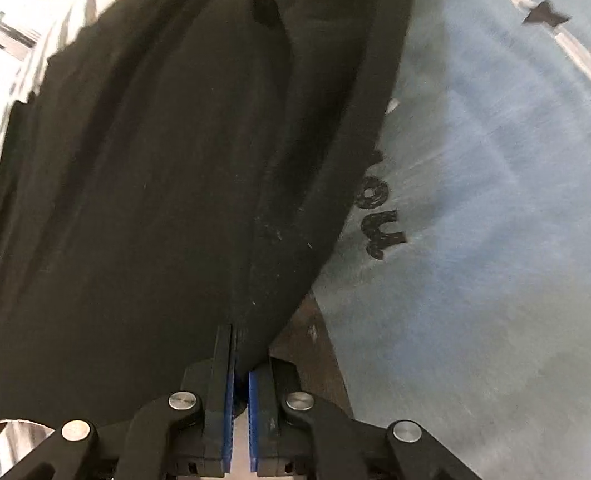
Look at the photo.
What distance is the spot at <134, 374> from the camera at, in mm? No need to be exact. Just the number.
167

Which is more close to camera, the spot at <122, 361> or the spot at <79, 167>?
spot at <122, 361>

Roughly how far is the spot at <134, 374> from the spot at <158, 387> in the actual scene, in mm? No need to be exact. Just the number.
21

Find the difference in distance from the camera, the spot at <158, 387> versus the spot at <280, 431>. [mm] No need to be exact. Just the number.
83

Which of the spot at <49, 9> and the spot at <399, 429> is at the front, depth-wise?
spot at <399, 429>

